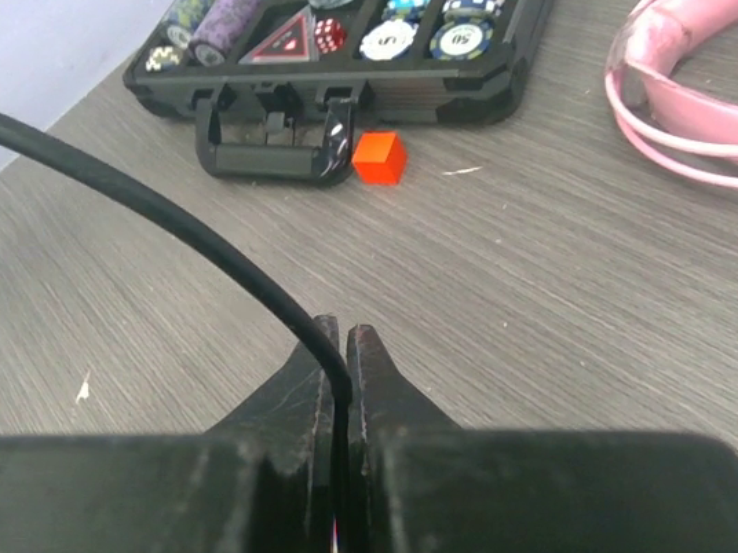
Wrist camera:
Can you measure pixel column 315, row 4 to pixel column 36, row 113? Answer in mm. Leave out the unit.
406
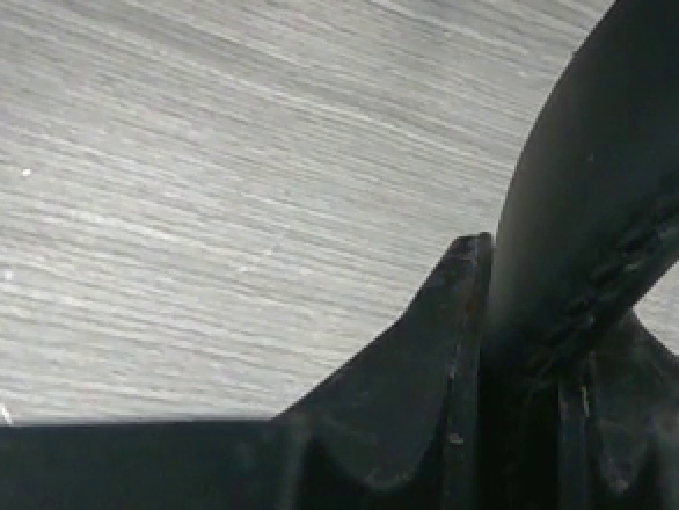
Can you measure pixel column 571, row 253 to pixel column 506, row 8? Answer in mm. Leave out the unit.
248
